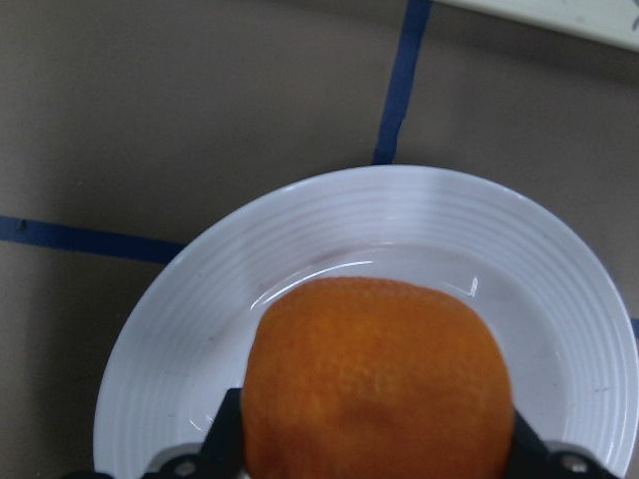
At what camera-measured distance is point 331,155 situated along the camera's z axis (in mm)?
195

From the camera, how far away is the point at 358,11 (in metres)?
0.185

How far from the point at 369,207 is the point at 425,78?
2.56 inches

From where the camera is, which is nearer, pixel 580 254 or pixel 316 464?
pixel 316 464

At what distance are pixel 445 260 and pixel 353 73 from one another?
83 mm

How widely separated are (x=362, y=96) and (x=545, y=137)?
0.083 metres

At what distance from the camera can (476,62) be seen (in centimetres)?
19.4

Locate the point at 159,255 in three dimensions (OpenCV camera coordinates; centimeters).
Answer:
(-6.6, 0.7, 19.5)

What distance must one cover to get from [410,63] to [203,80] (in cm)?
8.3

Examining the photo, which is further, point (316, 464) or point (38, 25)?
point (38, 25)

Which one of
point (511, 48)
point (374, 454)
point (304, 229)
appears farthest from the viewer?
point (511, 48)

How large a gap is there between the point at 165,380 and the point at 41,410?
0.073 m

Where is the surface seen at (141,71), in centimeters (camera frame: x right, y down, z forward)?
(-6.8, -6.5, 18.2)

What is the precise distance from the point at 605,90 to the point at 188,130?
0.585ft

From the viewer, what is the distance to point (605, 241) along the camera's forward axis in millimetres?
217

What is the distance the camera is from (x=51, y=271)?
19.3cm

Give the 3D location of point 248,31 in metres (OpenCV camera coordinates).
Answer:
(-0.027, -0.081, 0.183)

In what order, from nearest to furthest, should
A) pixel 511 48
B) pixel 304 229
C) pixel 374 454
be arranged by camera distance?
1. pixel 374 454
2. pixel 304 229
3. pixel 511 48

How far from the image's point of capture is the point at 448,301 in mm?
170

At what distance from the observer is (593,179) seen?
0.210 meters

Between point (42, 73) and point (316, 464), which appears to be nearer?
point (316, 464)

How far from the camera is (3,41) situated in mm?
175

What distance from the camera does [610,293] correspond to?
0.186 metres
